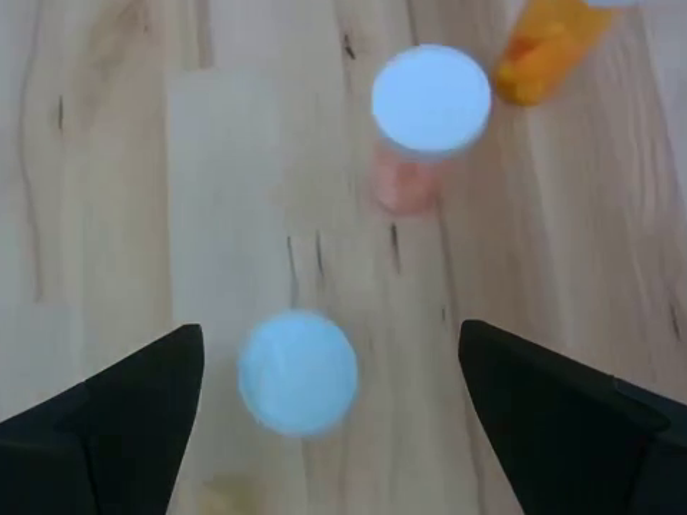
Check whether the width of the white cap at (432, 92) is under 4 centimetres. Return a boolean. True
ok so the white cap at (432, 92) and the bottle at (560, 27), which one is further away from the camera in this shot The bottle.
What is the distance between the white cap at (432, 92) and the bottle at (560, 27), measured point to point? Round it. Write numbers in words. Six centimetres.
